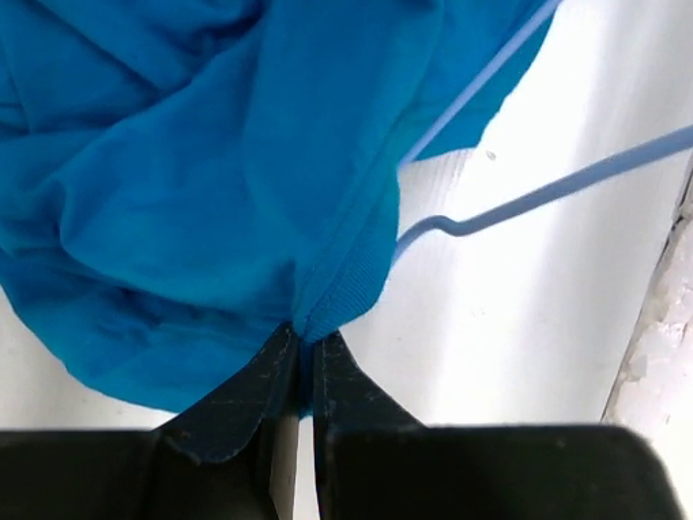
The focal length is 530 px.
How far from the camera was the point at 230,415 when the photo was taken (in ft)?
0.268

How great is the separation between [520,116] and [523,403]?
0.539ft

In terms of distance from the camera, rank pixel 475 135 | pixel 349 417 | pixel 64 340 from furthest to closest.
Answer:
1. pixel 475 135
2. pixel 64 340
3. pixel 349 417

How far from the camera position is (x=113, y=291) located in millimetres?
242

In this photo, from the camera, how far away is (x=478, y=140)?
27.0 centimetres

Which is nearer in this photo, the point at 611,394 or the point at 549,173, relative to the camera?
the point at 549,173

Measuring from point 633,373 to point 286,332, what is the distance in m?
0.270

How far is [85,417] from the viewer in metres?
0.282

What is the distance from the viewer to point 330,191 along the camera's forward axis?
0.212 m

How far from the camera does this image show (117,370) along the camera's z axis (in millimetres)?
235

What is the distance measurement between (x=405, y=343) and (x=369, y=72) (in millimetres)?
149

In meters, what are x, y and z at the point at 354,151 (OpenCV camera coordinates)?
(0.003, -0.042, 0.211)

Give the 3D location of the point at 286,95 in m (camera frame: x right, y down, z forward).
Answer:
(-0.025, -0.068, 0.222)

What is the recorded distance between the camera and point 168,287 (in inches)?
8.85

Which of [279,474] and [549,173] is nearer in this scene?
[279,474]

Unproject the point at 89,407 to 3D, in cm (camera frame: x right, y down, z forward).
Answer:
(-14.0, 8.0, 28.1)

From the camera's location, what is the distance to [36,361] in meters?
0.272

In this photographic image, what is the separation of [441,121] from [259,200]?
0.094m

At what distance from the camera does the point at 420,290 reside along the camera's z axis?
29.4 cm

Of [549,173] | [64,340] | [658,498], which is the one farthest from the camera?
[549,173]

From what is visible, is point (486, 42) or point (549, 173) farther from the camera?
point (549, 173)

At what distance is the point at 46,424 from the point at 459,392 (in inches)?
9.09

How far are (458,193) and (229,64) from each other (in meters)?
0.133
